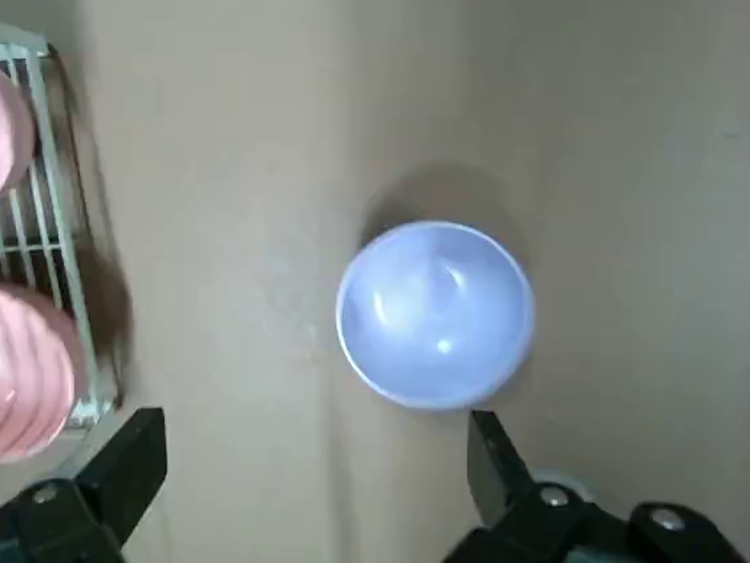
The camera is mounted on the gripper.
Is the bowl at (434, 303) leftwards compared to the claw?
no
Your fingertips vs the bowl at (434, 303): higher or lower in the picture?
The fingertips are lower in the picture.
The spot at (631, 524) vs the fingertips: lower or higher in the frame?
The spot at (631, 524) is lower in the frame.
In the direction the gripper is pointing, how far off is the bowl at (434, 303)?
The bowl at (434, 303): 9.7 inches.
